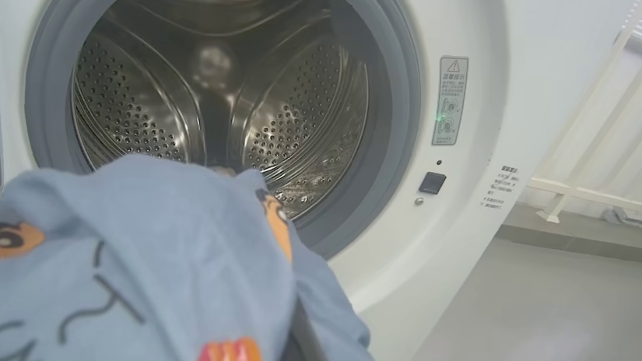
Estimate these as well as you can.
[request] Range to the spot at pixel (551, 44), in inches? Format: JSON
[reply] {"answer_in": 13.6}
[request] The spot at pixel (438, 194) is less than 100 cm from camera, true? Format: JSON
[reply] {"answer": true}
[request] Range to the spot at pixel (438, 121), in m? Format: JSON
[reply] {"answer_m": 0.372}
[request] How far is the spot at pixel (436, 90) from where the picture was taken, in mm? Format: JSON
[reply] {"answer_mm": 355}
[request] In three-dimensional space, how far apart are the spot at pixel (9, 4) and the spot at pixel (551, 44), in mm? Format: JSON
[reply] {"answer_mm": 416}
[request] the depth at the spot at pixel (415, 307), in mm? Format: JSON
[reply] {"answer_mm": 467}
